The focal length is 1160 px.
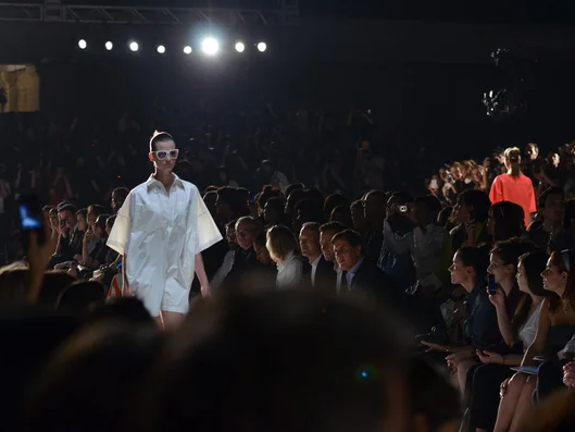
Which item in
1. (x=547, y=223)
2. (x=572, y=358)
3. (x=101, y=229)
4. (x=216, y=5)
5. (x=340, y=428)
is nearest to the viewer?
(x=340, y=428)

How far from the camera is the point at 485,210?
8.14 meters

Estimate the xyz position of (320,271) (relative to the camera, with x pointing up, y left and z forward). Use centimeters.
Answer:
(-35, -20, 729)

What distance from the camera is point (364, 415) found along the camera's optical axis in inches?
46.5

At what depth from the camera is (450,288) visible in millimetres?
7622

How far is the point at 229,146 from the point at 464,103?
6.05m

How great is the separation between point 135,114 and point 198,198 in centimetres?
1662

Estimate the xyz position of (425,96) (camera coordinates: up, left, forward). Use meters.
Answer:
(2.54, -2.93, 24.66)

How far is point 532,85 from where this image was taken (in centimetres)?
1925

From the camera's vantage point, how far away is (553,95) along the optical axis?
23575 millimetres

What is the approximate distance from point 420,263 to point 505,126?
16632 millimetres

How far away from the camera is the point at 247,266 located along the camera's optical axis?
8.33 metres

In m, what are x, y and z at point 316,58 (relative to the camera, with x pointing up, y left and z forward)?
(3.00, -0.56, 22.11)

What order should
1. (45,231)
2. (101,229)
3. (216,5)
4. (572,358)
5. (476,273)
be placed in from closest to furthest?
(45,231) < (572,358) < (476,273) < (101,229) < (216,5)

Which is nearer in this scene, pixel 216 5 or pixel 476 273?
pixel 476 273

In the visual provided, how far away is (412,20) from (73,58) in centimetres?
645

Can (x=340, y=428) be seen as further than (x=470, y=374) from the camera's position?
No

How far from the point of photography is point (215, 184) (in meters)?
15.6

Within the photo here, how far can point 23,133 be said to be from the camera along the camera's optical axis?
2084cm

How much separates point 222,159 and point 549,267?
14410mm

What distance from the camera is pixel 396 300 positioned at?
6.67 metres

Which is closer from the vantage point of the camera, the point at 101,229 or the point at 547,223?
the point at 547,223

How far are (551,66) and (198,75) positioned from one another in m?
7.49
